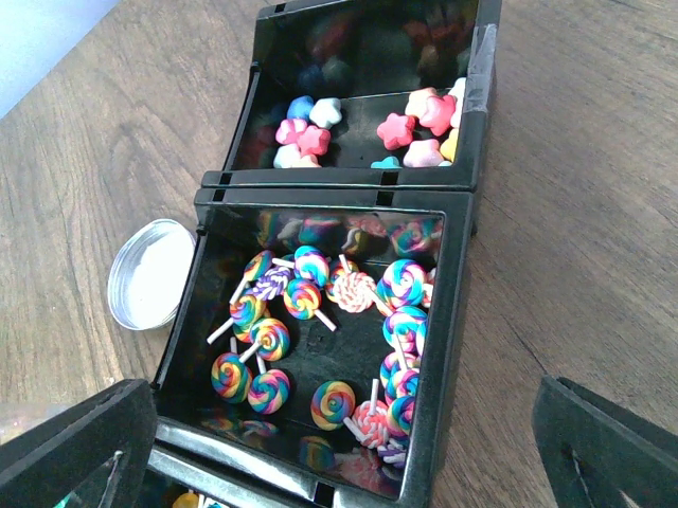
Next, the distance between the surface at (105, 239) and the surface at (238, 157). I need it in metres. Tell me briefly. It comes to 0.180 metres.
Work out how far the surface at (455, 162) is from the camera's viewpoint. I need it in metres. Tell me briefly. I'd estimate 0.162 metres.
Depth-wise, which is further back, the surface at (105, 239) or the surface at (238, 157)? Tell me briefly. Probably the surface at (105, 239).
